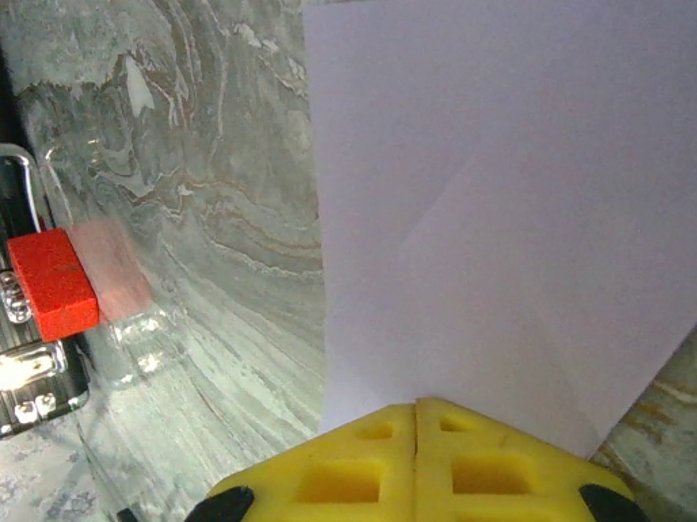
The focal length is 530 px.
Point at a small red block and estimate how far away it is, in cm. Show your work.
Location: (54, 282)
Endpoints: (35, 233), (75, 332)
Span in the image = √((75 - 35)² + (332 - 233)²) = 107 px
Actual span ≈ 6.6 cm
Distance = focal length · actual span / span in the image = 530 · 6.6 / 107 = 32.7 cm
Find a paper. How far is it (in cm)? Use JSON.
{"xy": [555, 166], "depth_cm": 6.3}
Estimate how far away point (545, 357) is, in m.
0.072
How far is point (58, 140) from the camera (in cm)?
27.1
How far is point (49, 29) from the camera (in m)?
0.224
